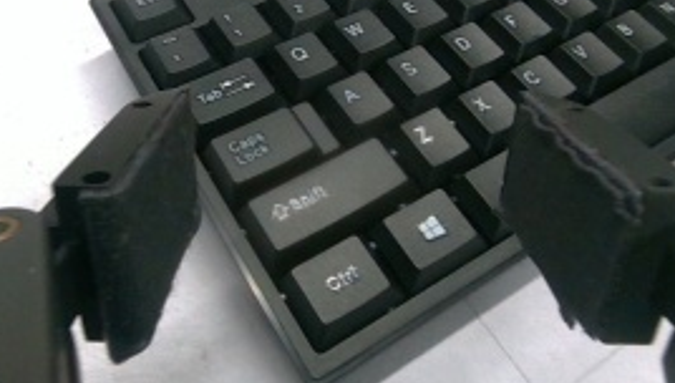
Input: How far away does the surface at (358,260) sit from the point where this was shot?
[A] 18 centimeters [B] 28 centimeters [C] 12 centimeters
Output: C
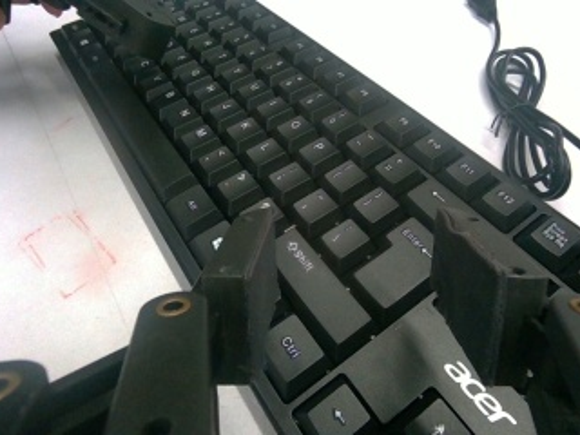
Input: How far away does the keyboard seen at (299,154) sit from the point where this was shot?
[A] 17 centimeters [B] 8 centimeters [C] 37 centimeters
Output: A
